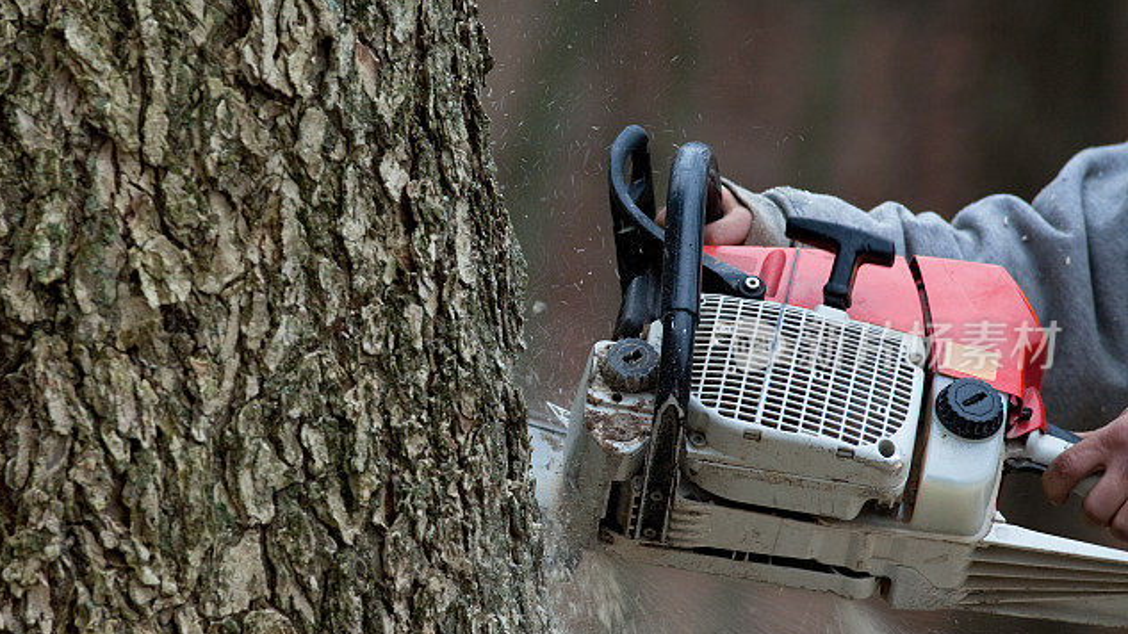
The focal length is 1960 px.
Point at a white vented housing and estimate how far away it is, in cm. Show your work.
Location: (801, 406)
Edge pixels: (694, 374), (913, 442)
Apparent size = sqrt((913 - 694)^2 + (442 - 374)^2) = 229 px
Real size ≈ 14.7 cm
Distance from the camera = focal length * real size / apparent size = 1960 * 14.7 / 229 = 125.8 cm
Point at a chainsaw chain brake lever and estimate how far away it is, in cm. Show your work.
Location: (653, 237)
Edge pixels: (621, 134), (656, 316)
Apparent size = sqrt((656 - 621)^2 + (316 - 134)^2) = 185 px
Real size ≈ 12.9 cm
Distance from the camera = focal length * real size / apparent size = 1960 * 12.9 / 185 = 136.7 cm
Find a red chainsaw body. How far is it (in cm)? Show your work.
Location: (927, 310)
Edge pixels: (710, 246), (1045, 360)
Apparent size = sqrt((1045 - 710)^2 + (360 - 246)^2) = 354 px
Real size ≈ 24.5 cm
Distance from the camera = focal length * real size / apparent size = 1960 * 24.5 / 354 = 135.6 cm
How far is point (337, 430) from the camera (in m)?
0.972
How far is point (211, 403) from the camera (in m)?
0.948
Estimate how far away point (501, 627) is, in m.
1.036
